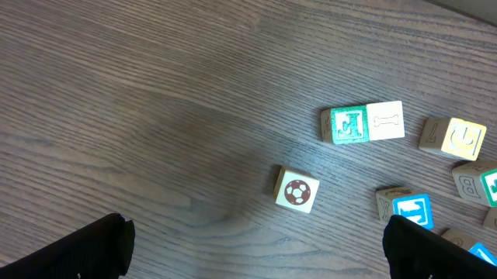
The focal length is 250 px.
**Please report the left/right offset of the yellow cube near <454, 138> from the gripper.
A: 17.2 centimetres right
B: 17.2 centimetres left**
A: 17.2 centimetres right

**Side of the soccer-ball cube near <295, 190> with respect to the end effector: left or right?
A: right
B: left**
A: right

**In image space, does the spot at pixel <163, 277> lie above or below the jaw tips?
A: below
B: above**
A: below

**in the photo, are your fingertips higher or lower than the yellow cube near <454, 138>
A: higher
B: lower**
B: lower

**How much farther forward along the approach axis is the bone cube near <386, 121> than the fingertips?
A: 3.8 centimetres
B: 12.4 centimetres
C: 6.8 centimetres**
B: 12.4 centimetres

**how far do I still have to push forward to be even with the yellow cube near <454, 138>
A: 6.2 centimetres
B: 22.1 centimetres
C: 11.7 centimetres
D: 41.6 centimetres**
C: 11.7 centimetres

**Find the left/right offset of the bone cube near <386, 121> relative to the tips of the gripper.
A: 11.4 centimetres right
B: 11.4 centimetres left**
A: 11.4 centimetres right

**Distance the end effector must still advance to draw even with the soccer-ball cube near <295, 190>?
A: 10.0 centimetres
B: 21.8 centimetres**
A: 10.0 centimetres

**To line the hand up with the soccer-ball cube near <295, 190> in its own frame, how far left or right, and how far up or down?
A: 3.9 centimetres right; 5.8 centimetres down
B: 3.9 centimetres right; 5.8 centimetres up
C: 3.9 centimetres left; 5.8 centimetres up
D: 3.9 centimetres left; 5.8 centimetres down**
A: 3.9 centimetres right; 5.8 centimetres down

